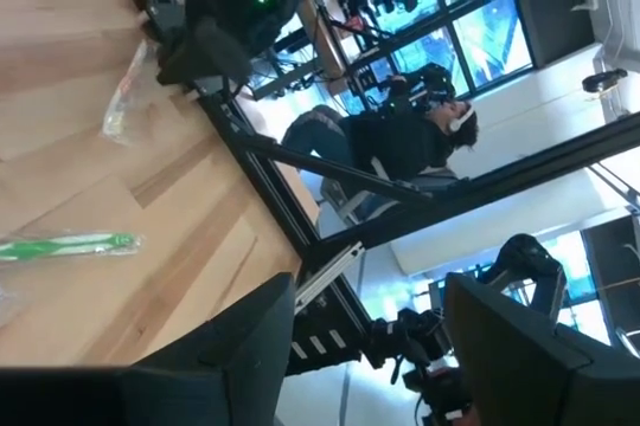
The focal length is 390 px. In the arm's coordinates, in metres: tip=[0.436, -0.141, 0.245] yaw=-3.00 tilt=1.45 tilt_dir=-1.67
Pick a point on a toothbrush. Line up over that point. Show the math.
Toothbrush: pixel (93, 243)
Going straight down, the gripper lands: left of the image
Offset right in the image ≈ 0.007 m
Offset up in the image ≈ 0.164 m
Image right, in the arm's axes = (cos(yaw), sin(yaw)) = (cos(-3.00), sin(-3.00)) = (-0.990, -0.141)
Image up, in the arm's axes = (-sin(yaw), cos(yaw)) = (0.141, -0.990)
Move = offset right · image right + offset up · image up = 0.007 · (-0.990, -0.141) + 0.164 · (0.141, -0.990) = (0.016, -0.163) m
Goal = tip + move = (0.436, -0.141) + (0.016, -0.163) = (0.452, -0.304) m
Distance to move = √(0.016² + (-0.163)²) = 0.164 m
Lined up before the move (within 0.02 m)? 0.164 ≥ 0.02, so no
